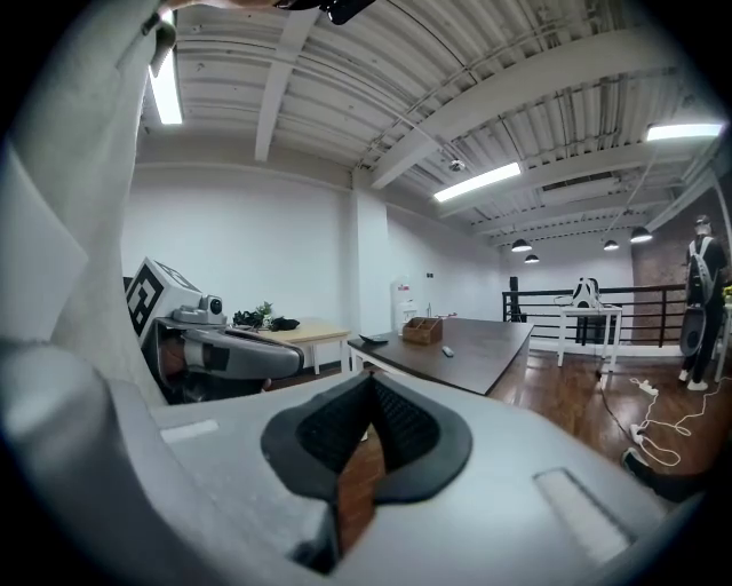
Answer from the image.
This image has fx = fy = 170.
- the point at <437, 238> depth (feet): 12.5
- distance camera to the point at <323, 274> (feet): 7.6
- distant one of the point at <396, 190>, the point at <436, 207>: point at <436, 207>
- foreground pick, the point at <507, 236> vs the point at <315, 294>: point at <315, 294>
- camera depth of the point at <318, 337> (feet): 4.0
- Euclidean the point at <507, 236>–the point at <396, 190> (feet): 16.3
